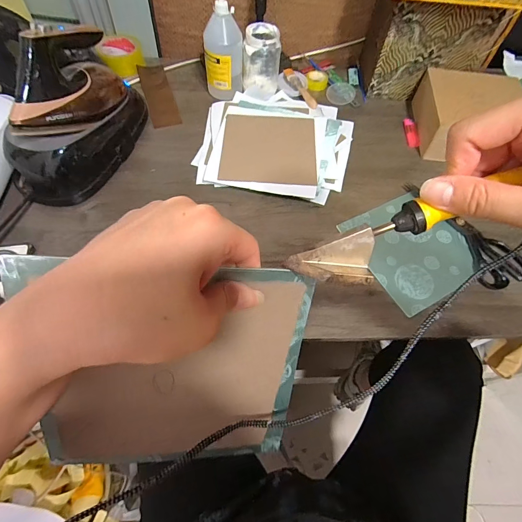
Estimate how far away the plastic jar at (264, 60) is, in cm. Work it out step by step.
Edge pixels: (262, 22), (261, 99)
Real size ≈ 16.3 cm
Apparent size = √((262 - 261)² + (99 - 22)²) = 77 px
Focal length ≈ 320 px
Depth = focal length × real size / apparent size = 320 × 16.3 / 77 = 67.7 cm
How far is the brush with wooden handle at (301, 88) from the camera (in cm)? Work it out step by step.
Edge pixels: (286, 69), (315, 109)
Real size ≈ 11.2 cm
Apparent size = √((315 - 286)² + (109 - 69)²) = 49 px
Depth = focal length × real size / apparent size = 320 × 11.2 / 49 = 73.1 cm
